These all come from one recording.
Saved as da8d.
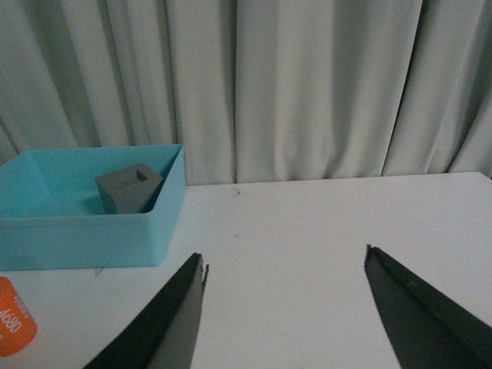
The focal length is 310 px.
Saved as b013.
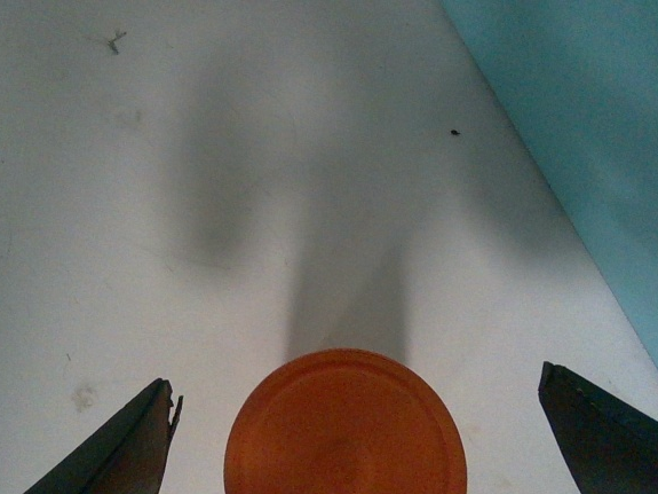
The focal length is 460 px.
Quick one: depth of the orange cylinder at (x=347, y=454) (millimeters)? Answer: 84
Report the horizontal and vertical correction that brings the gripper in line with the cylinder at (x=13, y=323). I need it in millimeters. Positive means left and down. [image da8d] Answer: 265, 226
